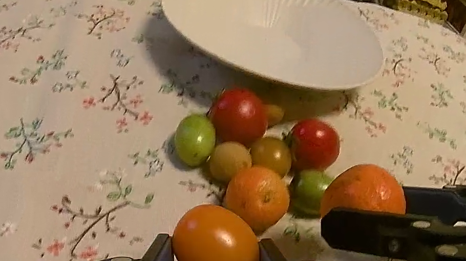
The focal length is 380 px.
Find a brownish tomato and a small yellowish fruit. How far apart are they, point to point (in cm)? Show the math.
Brownish tomato: pixel (272, 155), depth ≈ 24.1 cm
Small yellowish fruit: pixel (229, 160), depth ≈ 23.5 cm
Offset across the image ≈ 2.7 cm
Depth offset = 24.1 - 23.5 = 0.6 cm
Distance = √(offset across the image² + depth offset²) = √(2.7² + 0.6²) = 2.8 cm
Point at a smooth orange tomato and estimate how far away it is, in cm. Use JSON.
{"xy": [215, 242], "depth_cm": 14.1}
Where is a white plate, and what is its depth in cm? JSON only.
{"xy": [329, 64], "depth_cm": 33.1}
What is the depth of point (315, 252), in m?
0.224
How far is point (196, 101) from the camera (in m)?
0.292
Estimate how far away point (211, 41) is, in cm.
31.8
